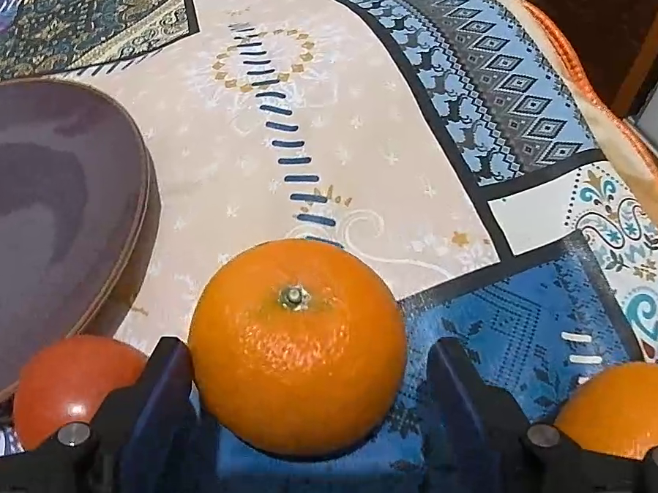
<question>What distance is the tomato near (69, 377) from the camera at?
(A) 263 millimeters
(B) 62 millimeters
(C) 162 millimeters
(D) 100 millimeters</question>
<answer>D</answer>
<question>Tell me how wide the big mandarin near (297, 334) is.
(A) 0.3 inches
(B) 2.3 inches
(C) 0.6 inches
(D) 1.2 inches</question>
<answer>B</answer>
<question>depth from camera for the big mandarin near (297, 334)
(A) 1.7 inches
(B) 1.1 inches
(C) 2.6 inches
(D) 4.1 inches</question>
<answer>D</answer>
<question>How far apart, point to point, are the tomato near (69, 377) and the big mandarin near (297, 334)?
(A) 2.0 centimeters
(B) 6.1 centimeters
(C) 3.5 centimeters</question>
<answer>B</answer>
